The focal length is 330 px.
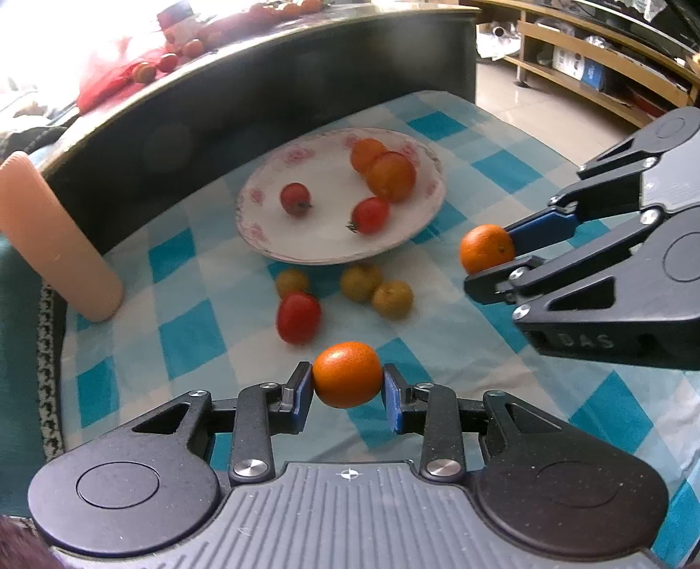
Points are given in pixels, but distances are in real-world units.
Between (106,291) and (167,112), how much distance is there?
18.8cm

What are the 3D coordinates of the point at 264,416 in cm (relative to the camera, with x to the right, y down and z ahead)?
(-2.4, 3.4, 8.6)

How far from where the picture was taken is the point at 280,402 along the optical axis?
0.106 meters

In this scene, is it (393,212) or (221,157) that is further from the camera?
(221,157)

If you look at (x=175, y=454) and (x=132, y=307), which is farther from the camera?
(x=132, y=307)

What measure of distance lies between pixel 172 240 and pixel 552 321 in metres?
0.344

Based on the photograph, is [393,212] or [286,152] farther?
[286,152]

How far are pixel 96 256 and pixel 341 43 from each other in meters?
0.341

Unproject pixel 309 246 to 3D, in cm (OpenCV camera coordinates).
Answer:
(-3.2, -4.0, 26.1)

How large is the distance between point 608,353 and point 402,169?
21.7cm

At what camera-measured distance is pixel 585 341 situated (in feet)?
0.259

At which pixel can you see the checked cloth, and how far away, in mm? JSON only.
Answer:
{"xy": [197, 342], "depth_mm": 236}

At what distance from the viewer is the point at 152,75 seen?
0.974 ft

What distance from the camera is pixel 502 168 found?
29.0 cm

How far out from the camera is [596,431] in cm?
15.1

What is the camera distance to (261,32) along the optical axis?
0.343 m

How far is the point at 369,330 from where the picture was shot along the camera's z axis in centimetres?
22.1

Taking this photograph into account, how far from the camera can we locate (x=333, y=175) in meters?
0.307
